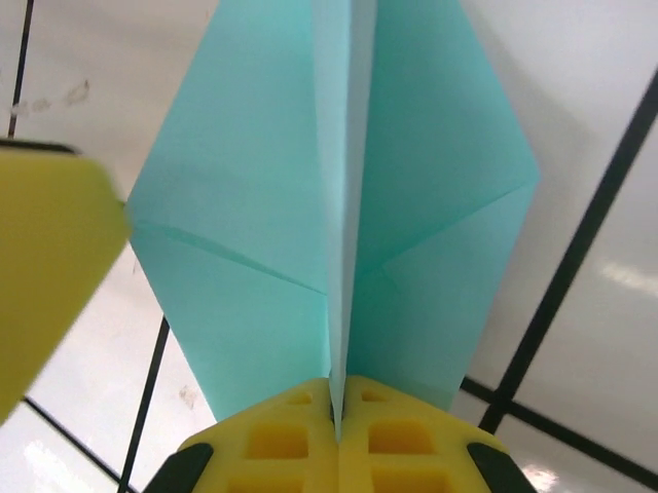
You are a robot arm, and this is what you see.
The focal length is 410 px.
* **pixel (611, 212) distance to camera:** 3.3 inches.
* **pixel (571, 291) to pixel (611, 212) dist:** 0.7 inches.
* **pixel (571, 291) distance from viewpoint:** 3.4 inches.
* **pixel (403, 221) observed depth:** 3.7 inches.
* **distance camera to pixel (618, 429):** 3.4 inches.
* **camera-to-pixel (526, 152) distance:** 3.5 inches.
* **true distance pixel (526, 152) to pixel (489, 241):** 0.8 inches.
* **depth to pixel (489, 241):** 3.6 inches.
